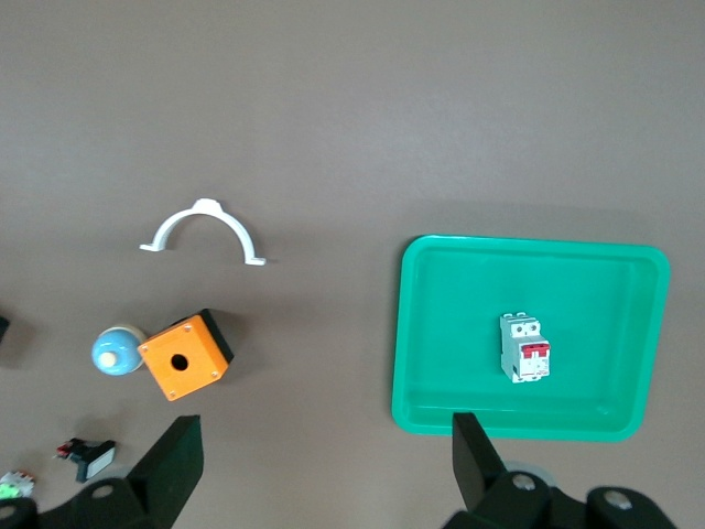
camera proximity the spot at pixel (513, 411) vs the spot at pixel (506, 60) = spot at pixel (506, 60)
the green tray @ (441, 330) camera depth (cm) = 55.6
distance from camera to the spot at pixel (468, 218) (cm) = 53.0
